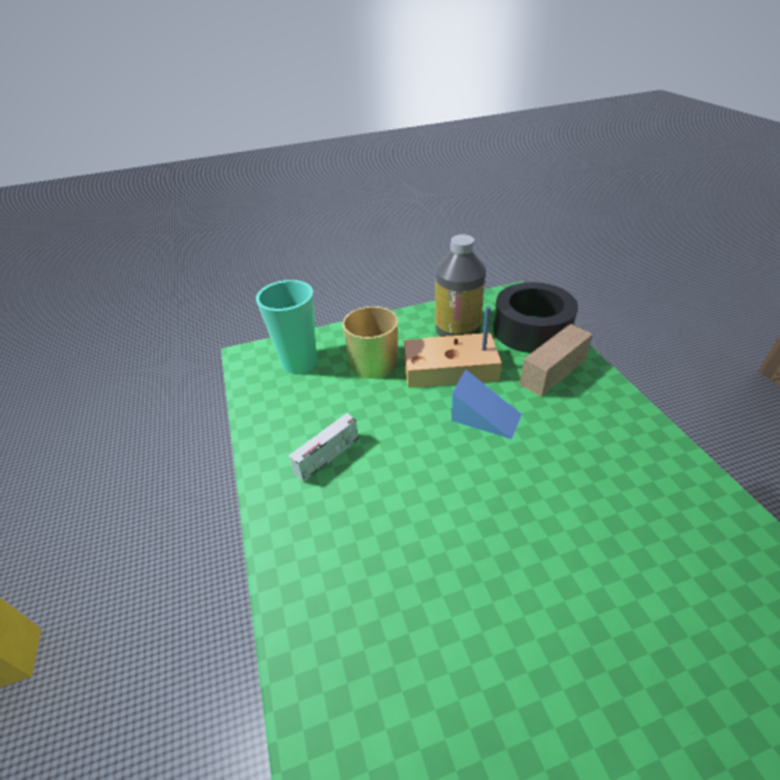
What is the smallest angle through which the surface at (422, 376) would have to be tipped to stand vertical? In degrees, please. 1
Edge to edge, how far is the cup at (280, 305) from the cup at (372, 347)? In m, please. 0.04
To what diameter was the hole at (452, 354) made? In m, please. 0.02
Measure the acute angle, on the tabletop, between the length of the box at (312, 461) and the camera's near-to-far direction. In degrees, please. 46
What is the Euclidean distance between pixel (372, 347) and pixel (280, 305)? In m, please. 0.14
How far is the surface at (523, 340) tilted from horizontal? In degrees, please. 90
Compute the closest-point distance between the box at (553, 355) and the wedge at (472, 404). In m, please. 0.04
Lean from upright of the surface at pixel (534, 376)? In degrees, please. 0
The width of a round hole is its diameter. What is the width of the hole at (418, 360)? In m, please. 0.02
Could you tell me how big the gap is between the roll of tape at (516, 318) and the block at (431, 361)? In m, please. 0.03
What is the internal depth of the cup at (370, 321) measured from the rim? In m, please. 0.06
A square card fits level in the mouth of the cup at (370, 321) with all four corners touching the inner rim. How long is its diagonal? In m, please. 0.07
